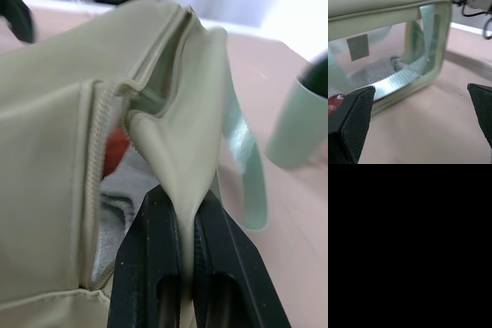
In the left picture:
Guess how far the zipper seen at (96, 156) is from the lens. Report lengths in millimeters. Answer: roughly 70 mm
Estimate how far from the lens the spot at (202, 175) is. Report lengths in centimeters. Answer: roughly 7.9 cm
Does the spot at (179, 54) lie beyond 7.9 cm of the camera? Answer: yes
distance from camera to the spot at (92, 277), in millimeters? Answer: roughly 86 mm
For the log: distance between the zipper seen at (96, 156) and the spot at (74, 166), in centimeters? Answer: roughly 0.8 cm
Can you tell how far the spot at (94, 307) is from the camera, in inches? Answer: roughly 3.6 in
